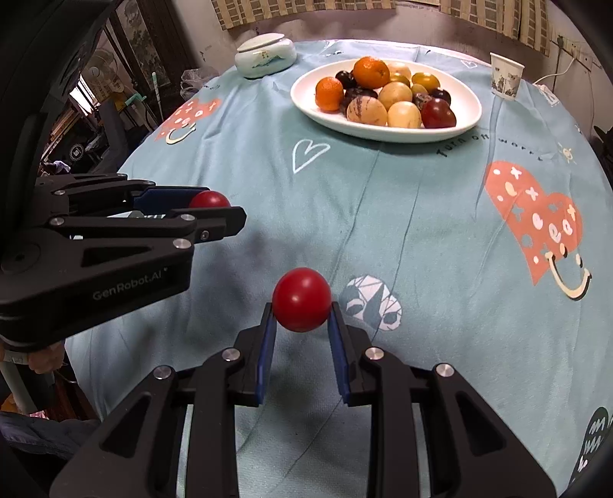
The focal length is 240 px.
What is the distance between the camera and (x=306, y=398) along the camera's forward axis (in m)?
0.130

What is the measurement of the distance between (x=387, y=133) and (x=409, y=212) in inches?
3.06

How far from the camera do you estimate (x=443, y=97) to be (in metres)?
0.212

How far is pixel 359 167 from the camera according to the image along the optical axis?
0.682 ft

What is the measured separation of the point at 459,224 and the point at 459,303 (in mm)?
66

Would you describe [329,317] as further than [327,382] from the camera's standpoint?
No

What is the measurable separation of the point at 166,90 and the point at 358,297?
178.6 centimetres

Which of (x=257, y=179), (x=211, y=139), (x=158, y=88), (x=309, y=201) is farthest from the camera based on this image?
(x=158, y=88)

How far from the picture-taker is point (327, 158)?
0.727 ft

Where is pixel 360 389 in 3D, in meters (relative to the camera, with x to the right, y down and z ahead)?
(0.018, 0.043, 0.063)

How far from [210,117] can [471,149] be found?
391mm

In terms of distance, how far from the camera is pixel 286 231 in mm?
194

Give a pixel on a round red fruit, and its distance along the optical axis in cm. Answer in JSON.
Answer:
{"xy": [302, 299], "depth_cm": 10.3}

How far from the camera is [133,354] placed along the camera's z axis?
0.164 m

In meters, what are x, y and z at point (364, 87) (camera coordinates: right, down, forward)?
(0.077, -0.206, 0.240)

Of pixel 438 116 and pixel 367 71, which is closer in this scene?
pixel 438 116

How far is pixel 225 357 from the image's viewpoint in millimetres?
73

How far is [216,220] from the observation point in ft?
0.394
